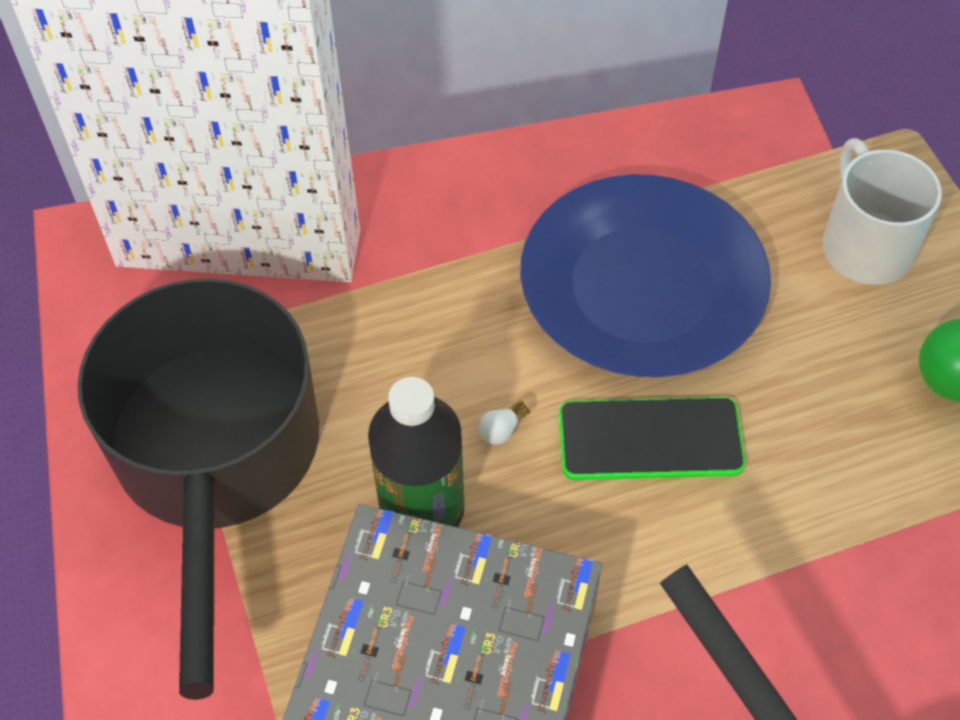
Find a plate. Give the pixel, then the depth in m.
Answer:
(645, 275), 1.163 m

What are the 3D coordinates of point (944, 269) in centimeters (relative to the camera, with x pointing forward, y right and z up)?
(116.9, 39.7, 7.7)

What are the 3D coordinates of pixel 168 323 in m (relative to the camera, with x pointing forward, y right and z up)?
(1.083, -0.247, 0.029)

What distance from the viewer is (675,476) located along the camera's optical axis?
3.481 feet

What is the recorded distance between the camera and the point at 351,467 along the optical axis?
3.516ft

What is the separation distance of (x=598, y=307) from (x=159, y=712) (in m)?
0.473

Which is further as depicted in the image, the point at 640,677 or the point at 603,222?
the point at 603,222

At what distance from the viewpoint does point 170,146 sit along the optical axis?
103.6cm

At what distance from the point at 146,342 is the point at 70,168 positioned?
18.56 inches

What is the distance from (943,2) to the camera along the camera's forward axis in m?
2.226

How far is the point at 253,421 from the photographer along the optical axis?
109.0 centimetres

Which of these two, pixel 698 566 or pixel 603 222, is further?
pixel 603 222

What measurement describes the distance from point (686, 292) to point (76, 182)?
717 millimetres

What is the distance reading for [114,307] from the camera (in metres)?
1.156

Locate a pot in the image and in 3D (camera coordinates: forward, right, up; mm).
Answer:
(205, 410), at (1096, -220, -40)

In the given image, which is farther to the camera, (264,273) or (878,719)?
(264,273)

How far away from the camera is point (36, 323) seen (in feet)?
6.249

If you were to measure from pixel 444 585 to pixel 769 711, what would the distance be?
23.2 cm

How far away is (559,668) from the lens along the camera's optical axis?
0.904 metres
